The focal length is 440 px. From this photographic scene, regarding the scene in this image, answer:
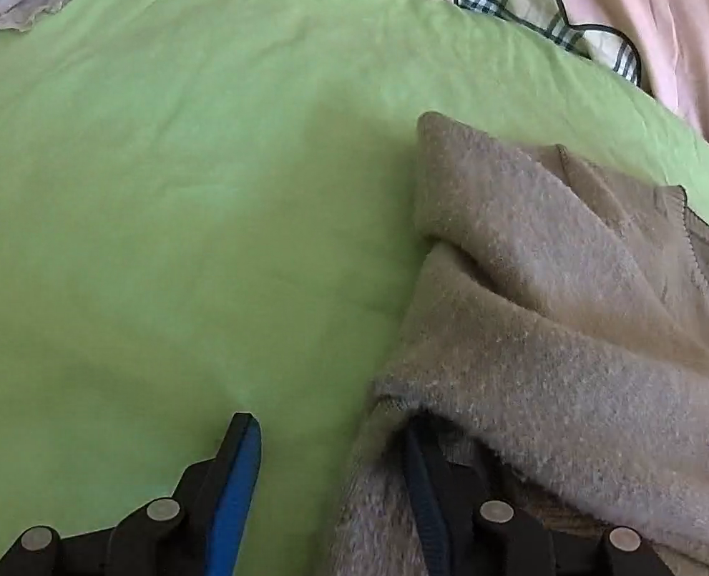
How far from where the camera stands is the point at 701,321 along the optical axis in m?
0.196

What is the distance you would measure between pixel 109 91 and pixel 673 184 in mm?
396

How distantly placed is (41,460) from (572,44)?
0.456 meters

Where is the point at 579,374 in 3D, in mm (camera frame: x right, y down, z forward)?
(63, 23, 110)

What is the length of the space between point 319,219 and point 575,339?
0.102 metres

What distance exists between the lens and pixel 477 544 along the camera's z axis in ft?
0.227

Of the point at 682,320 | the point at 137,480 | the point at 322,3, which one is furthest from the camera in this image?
the point at 322,3

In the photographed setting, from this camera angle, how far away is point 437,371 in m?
0.114

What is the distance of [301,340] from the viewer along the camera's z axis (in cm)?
13.9

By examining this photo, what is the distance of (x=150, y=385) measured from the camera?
11.7cm

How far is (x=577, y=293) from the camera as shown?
0.145m

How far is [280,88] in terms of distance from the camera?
0.666ft

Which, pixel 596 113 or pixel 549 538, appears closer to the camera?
pixel 549 538

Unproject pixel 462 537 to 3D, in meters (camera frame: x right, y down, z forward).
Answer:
(0.021, 0.046, 0.071)

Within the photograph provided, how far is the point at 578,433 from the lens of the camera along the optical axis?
0.104 metres

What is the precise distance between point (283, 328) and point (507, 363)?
7.0 centimetres

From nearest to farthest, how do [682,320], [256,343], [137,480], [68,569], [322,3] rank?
[68,569] < [137,480] < [256,343] < [682,320] < [322,3]

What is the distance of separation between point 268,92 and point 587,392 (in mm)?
187

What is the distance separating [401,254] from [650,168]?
0.838ft

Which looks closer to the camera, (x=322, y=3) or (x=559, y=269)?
(x=559, y=269)

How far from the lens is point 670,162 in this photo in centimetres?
29.9

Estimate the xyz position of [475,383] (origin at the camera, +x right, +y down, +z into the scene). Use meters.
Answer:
(0.032, 0.025, 0.110)

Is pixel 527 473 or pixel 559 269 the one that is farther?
pixel 559 269
